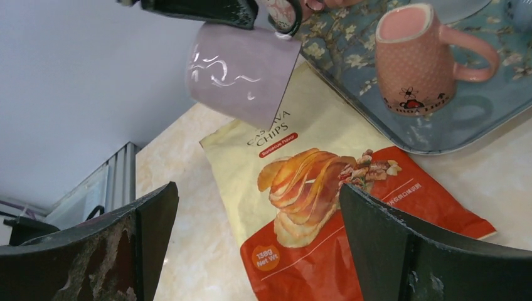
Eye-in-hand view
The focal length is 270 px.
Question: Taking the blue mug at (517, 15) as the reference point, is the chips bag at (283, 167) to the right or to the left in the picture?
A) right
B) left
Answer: B

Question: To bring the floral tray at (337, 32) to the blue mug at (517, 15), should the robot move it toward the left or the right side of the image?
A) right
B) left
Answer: A

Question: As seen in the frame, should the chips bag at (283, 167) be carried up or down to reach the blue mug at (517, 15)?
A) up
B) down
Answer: A

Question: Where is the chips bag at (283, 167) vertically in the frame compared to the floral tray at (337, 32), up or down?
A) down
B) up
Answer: A

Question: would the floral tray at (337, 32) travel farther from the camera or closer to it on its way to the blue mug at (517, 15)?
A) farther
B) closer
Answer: B

